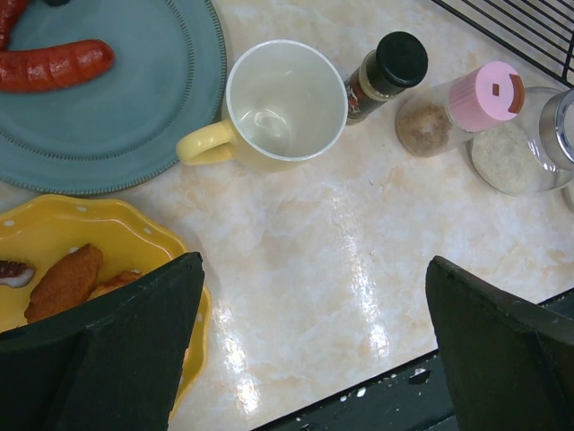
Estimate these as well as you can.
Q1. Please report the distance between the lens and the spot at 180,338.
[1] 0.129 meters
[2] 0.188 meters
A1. 1

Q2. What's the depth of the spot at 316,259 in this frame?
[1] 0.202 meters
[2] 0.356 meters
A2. 2

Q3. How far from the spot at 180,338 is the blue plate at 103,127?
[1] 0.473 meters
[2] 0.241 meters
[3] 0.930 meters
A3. 2

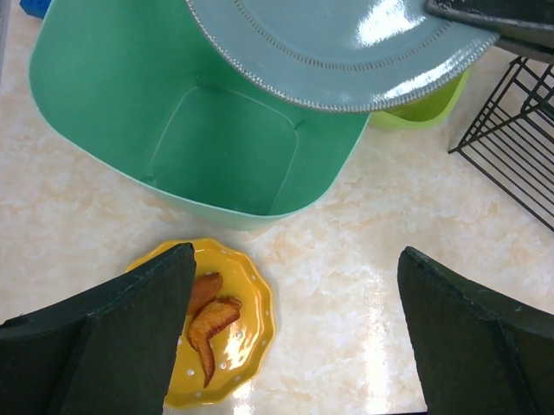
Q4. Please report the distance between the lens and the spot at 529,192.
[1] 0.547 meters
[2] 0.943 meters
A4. 1

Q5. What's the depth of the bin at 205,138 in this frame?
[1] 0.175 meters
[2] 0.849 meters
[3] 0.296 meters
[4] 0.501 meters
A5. 4

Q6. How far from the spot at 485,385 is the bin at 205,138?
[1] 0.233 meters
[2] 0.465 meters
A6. 2

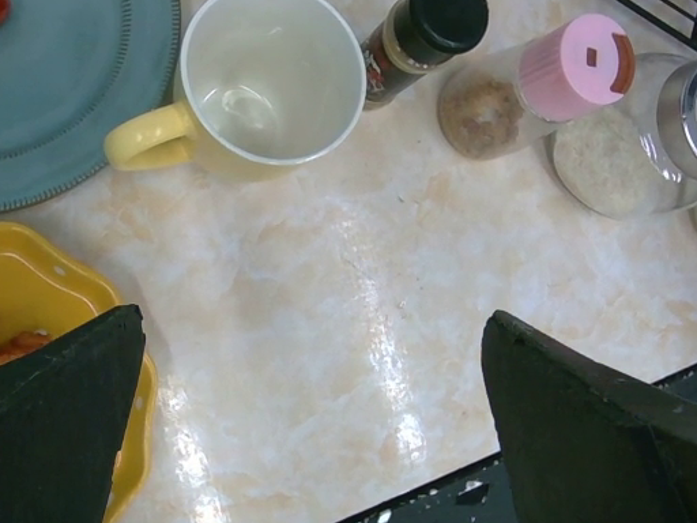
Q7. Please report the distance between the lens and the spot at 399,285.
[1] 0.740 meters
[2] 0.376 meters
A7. 2

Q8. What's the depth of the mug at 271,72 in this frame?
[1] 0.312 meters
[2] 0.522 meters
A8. 1

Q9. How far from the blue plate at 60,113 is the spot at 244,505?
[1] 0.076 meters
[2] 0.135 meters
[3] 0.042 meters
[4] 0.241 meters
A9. 4

